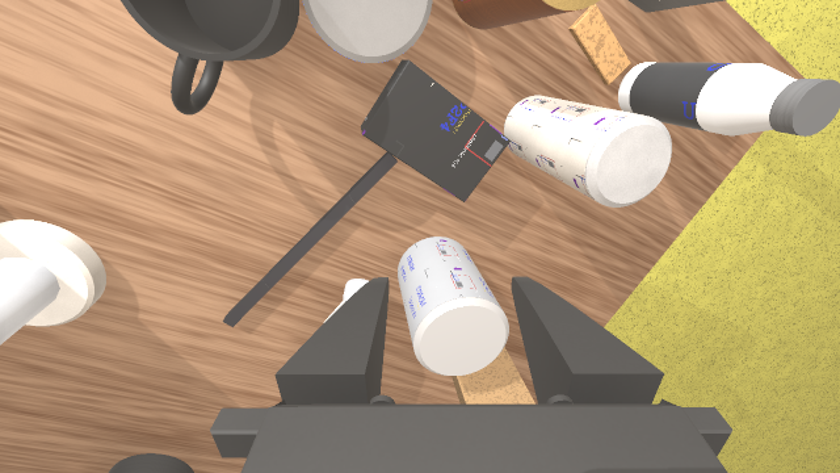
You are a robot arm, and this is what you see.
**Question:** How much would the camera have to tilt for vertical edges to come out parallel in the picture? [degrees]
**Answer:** 63

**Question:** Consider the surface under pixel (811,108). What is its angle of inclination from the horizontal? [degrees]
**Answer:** 0

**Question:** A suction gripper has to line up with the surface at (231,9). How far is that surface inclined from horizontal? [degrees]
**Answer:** 0

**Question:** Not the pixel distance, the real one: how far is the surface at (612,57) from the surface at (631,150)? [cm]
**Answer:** 15

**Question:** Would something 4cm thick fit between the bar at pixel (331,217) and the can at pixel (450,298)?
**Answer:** yep

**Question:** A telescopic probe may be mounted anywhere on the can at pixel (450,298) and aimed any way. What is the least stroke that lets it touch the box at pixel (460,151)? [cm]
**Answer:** 5

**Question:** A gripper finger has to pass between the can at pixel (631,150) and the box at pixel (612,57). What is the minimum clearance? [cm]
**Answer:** 4

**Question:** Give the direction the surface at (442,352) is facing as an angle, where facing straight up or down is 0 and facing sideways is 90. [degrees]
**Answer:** 0

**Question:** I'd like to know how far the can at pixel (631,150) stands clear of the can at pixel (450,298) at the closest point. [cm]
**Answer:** 10

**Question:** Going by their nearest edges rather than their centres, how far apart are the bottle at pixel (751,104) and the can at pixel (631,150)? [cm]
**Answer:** 6

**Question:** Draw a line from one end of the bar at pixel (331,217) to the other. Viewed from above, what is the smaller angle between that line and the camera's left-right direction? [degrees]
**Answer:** 43

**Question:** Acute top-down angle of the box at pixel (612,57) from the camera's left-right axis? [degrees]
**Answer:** 45

